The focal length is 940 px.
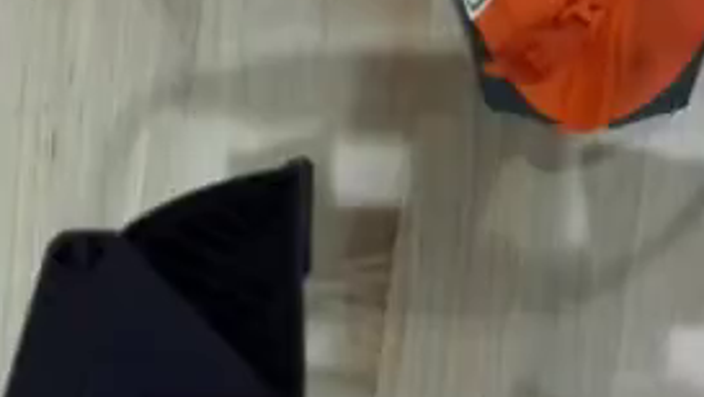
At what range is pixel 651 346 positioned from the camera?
1.224 feet

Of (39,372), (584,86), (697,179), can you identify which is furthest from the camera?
(697,179)

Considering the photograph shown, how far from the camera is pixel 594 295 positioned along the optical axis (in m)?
0.374

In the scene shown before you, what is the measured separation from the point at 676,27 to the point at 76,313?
0.234m

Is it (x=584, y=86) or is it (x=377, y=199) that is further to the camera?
(x=377, y=199)

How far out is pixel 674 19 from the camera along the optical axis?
304 millimetres

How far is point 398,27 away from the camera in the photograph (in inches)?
14.74

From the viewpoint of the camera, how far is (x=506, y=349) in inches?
14.82

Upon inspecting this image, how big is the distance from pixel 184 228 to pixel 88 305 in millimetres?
29

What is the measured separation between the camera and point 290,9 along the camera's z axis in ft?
1.236

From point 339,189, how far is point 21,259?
136 millimetres

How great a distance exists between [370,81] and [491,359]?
0.120 metres

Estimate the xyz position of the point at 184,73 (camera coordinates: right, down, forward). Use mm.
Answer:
(-69, -51, 380)

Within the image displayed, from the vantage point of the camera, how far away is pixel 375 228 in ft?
1.239

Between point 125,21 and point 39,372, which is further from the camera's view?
point 125,21

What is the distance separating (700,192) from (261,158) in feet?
0.564

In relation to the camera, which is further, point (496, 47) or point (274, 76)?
point (274, 76)

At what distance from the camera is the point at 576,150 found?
1.220 feet

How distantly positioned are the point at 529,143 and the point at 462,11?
5.8 centimetres

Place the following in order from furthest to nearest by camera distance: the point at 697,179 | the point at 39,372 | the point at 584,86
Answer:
the point at 697,179 > the point at 584,86 > the point at 39,372

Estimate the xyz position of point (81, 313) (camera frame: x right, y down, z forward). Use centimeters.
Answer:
(-4.1, 1.7, 14.1)

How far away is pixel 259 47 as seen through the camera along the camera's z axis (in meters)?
0.378

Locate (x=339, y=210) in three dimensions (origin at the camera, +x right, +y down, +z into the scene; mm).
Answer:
(-5, 4, 378)
